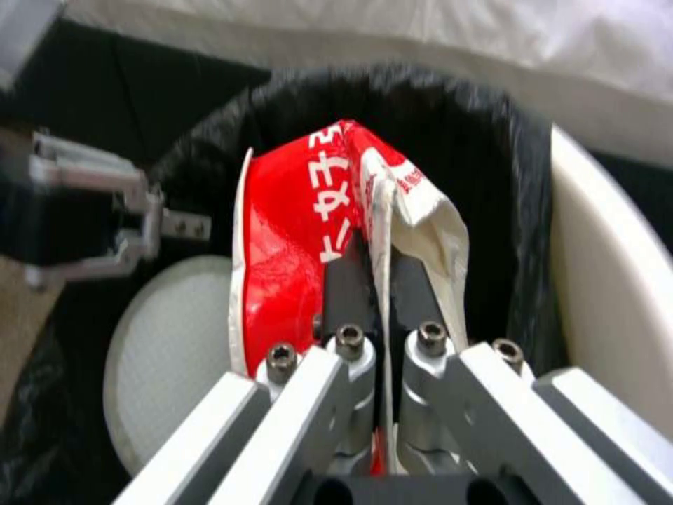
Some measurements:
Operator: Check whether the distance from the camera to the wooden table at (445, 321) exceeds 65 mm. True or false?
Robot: not in view
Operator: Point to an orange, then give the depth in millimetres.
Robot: orange not visible
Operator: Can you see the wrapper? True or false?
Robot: true
